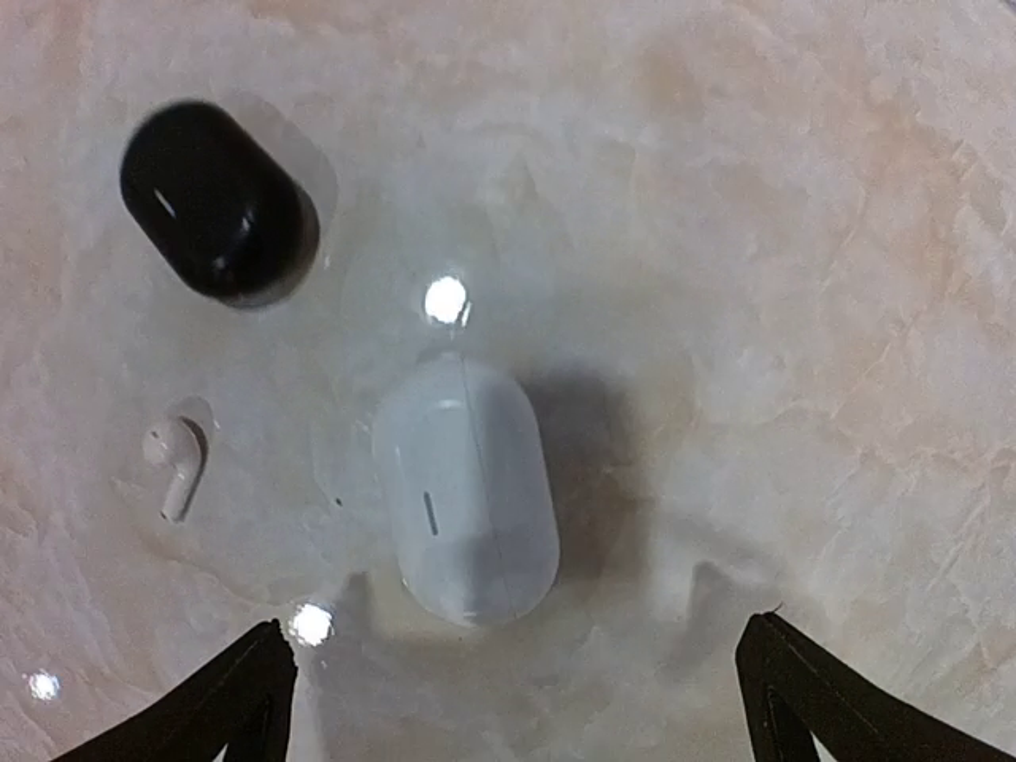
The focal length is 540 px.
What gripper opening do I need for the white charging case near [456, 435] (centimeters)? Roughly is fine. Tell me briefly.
Close to 4 cm.

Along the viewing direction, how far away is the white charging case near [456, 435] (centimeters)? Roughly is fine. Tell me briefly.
Maybe 14 cm.

